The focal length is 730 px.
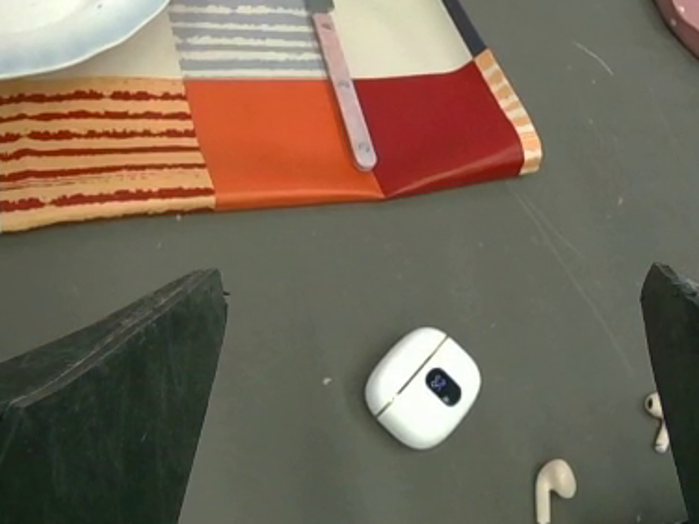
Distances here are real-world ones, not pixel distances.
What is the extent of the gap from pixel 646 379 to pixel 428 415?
0.484 feet

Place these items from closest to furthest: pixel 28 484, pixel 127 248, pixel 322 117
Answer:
pixel 28 484 < pixel 127 248 < pixel 322 117

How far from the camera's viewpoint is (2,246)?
0.331 m

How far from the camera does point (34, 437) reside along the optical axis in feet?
0.284

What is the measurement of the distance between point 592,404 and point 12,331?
277mm

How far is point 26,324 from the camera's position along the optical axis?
31.9cm

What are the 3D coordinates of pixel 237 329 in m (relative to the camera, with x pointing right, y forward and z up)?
(-0.051, 0.344, -0.030)

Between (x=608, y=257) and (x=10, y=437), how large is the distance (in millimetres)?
401

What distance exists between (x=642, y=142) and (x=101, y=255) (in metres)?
0.363

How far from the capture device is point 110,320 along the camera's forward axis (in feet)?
0.385

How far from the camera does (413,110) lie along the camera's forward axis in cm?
43.1

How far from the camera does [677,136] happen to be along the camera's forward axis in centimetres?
50.9

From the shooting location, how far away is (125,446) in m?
0.111

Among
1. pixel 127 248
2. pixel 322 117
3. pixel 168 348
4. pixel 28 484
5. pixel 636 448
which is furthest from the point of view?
pixel 322 117

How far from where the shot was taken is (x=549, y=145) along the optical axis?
0.464 meters

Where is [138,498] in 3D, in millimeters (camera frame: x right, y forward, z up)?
(-31, 116, -35)

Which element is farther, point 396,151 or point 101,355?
point 396,151

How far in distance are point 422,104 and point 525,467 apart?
21.4 cm

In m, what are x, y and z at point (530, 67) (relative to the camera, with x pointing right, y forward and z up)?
(0.128, 0.495, 0.137)

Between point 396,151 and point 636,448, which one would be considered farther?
point 396,151

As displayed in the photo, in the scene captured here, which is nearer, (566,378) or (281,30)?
(566,378)

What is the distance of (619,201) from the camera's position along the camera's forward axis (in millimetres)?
458

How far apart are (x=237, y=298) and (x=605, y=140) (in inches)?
11.11
